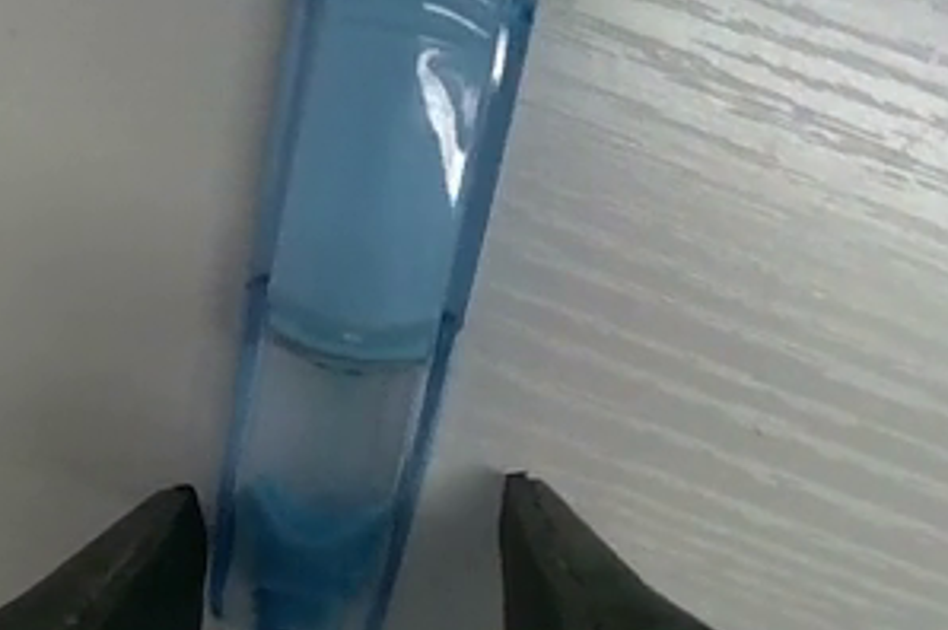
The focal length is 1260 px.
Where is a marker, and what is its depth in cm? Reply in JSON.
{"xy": [411, 4], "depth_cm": 13.1}
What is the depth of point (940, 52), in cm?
14.0
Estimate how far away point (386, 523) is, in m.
0.141
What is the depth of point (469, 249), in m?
0.142
